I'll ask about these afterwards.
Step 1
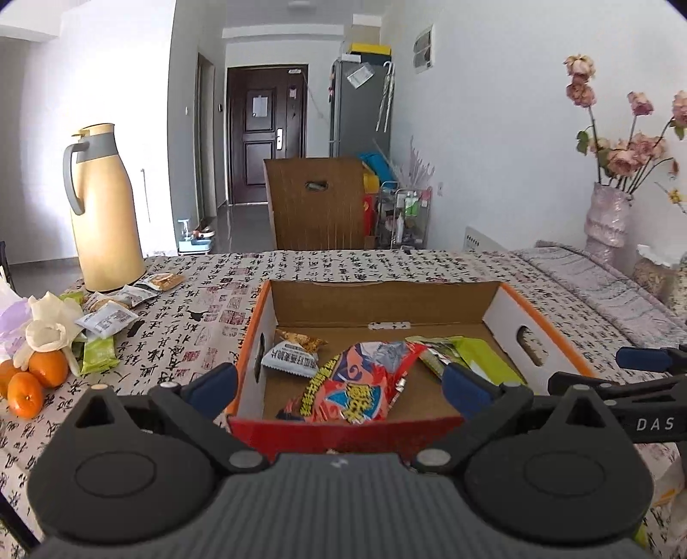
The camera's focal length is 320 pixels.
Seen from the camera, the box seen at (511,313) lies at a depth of 38cm.
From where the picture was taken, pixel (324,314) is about 42cm away.
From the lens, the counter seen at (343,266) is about 62cm away.
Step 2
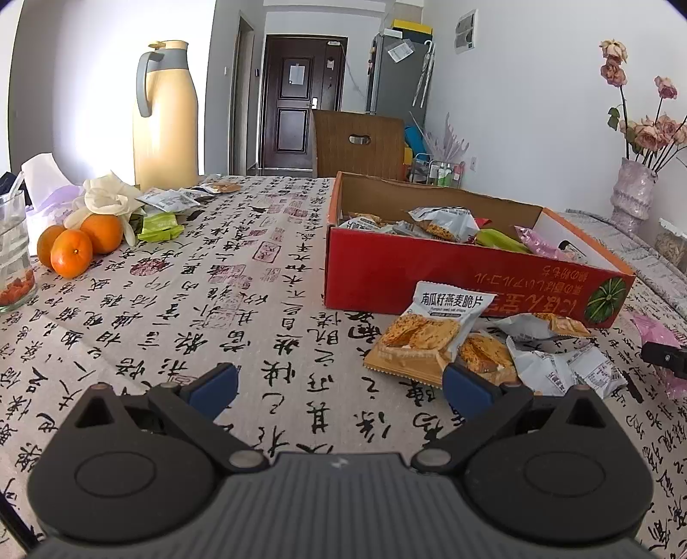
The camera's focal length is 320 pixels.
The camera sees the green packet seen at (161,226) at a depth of 34cm.
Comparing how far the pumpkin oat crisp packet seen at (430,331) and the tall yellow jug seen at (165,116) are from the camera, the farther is the tall yellow jug.
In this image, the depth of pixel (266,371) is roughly 19cm.
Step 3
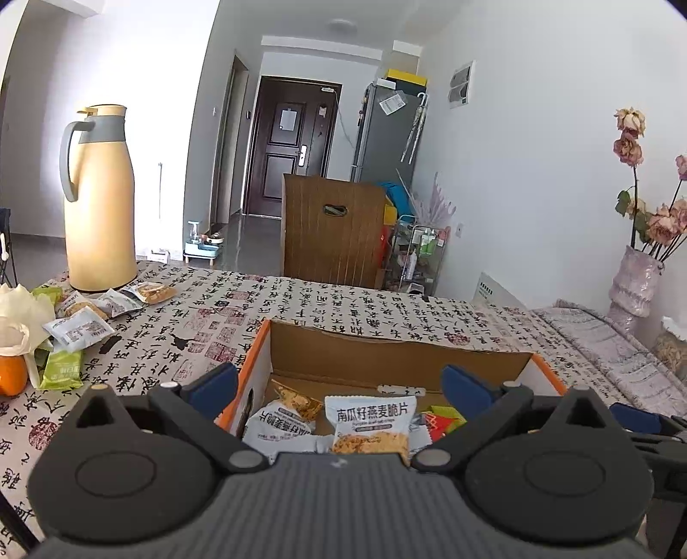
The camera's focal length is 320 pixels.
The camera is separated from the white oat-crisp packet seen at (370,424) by 20cm.
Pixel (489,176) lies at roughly 154cm from the camera.
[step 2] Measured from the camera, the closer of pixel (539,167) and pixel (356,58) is pixel (539,167).
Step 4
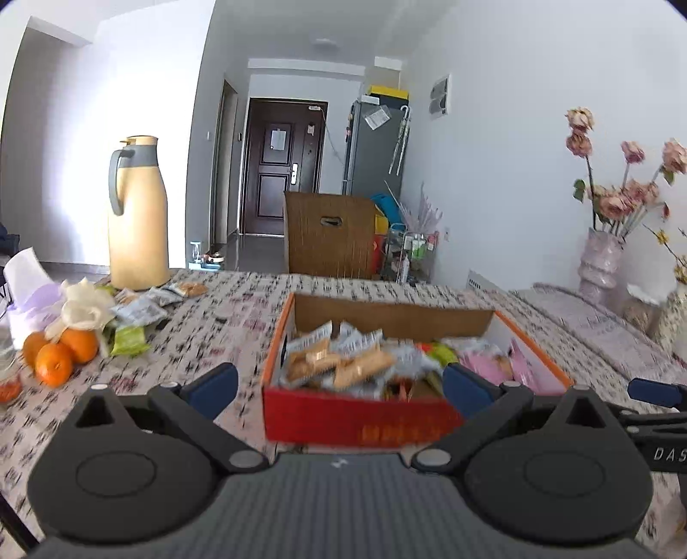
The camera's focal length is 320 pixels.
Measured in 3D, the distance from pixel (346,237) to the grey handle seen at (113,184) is 95cm.
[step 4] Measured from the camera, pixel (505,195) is 136cm away.
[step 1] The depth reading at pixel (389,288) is 41cm.
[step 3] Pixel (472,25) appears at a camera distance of 161cm.
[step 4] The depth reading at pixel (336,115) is 428cm.
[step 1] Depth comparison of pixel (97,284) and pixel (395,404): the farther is pixel (97,284).
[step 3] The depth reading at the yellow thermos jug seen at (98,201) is 38cm.
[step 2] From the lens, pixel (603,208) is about 82cm away.
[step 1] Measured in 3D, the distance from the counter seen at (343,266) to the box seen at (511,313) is 34cm.
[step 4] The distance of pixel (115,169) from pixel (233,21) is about 334cm.
